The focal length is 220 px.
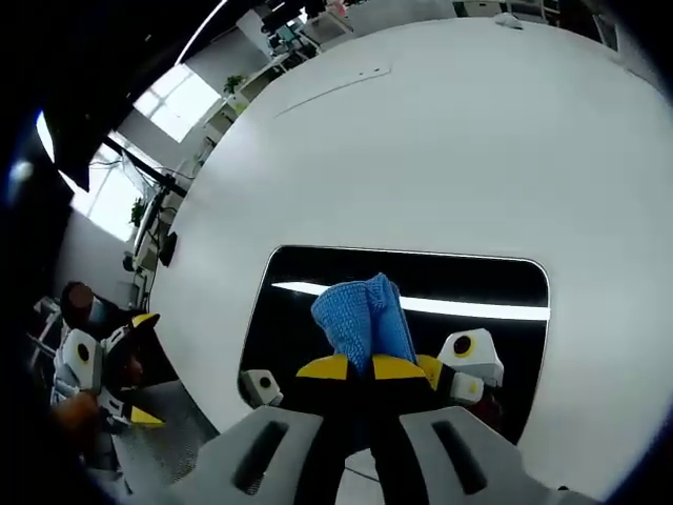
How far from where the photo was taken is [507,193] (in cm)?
13.0

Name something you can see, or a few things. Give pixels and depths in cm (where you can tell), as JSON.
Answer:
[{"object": "dark rectangular mirror", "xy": [305, 316]}, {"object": "blue cleaning cloth", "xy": [364, 317], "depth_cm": 10.2}]

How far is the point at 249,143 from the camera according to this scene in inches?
17.21

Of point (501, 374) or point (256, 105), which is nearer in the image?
point (501, 374)

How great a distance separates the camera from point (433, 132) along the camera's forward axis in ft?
0.610

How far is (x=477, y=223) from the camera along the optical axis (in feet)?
0.439

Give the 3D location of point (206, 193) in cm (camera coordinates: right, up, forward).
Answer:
(-36.2, 15.8, 45.9)

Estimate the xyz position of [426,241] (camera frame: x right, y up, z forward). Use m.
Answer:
(0.054, 0.010, 0.148)

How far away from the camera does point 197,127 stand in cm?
319.0

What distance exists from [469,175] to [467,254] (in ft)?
0.230

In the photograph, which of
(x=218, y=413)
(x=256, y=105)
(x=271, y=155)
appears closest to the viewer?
(x=218, y=413)

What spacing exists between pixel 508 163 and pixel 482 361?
15.3 cm

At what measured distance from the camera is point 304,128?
0.319 m

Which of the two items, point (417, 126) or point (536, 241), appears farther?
point (417, 126)

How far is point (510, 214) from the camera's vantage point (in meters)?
0.124

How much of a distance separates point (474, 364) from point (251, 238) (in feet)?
0.848

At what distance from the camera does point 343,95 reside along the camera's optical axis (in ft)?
1.051

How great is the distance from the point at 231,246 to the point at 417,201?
24.2 centimetres
